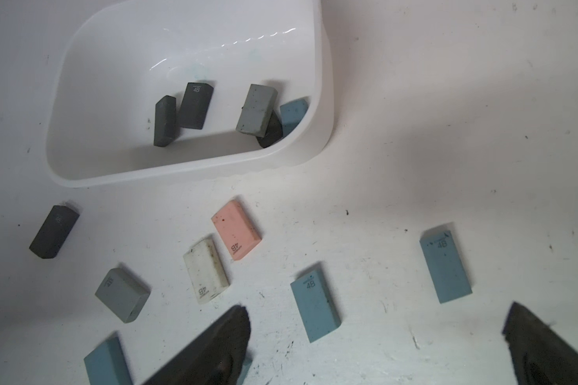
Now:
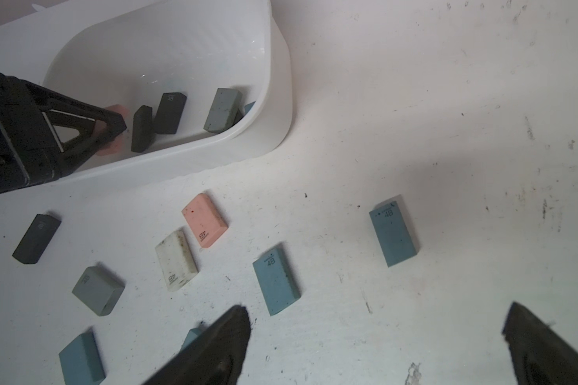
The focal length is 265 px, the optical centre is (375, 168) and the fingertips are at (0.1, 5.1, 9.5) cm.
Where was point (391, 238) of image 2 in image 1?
[444, 271]
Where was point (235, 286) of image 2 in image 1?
[269, 303]
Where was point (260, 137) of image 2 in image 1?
[300, 147]
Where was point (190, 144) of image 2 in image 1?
[230, 158]
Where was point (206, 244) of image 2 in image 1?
[238, 257]
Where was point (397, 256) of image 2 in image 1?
[451, 293]
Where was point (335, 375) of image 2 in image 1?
out of view
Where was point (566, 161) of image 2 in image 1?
out of view
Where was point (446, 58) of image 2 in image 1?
[509, 69]
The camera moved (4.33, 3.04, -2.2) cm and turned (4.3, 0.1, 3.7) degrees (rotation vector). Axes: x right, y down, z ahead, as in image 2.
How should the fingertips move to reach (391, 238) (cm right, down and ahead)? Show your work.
Match in image 1: (444, 271)
Lens distortion: small
With the camera's turn undone = (444, 271) rotated by (-4.3, -0.1, -3.7) degrees = (453, 290)
Shift in x = 453 − 391 = 62 px
Pixels from centre = 453 − 375 = 78 px
Depth = (focal length × move right − pixels from centre × move ahead) / shift = (265 × 4.33 − 78 × (-2.2)) / 62 = (1147.45 − (-171.6)) / 62 = 1319.05 / 62 = 21.3 cm
Right of the camera ≈ 1.3 cm
Down from the camera ≈ 5.2 cm
From the fingertips = (right, down, depth) − fingertips = (1.3, 5.2, 21.3) − (0.1, 5.1, 9.5) = (1.2, 0.1, 11.8) cm
Is that point where the fingertips would close? no
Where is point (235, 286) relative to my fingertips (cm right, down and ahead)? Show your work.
Match in image 1: (269, 303)
Lens distortion: small
With the camera's turn undone = (269, 303) rotated by (-4.3, -0.1, -3.7) degrees = (274, 336)
Shift in y = 336 − 286 = 50 px
Pixels from centre = 336 − 168 = 168 px
Depth = (focal length × move down − pixels from centre × move ahead) / shift = (265 × 3.04 − 168 × (-2.2)) / 50 = (805.6 − (-369.6)) / 50 = 1175.2 / 50 = 23.5 cm
Right of the camera ≈ -12.5 cm
Down from the camera ≈ 9.8 cm
From the fingertips = (right, down, depth) − fingertips = (-12.5, 9.8, 23.5) − (0.1, 5.1, 9.5) = (-12.6, 4.7, 14.0) cm
Is that point where the fingertips would close? no
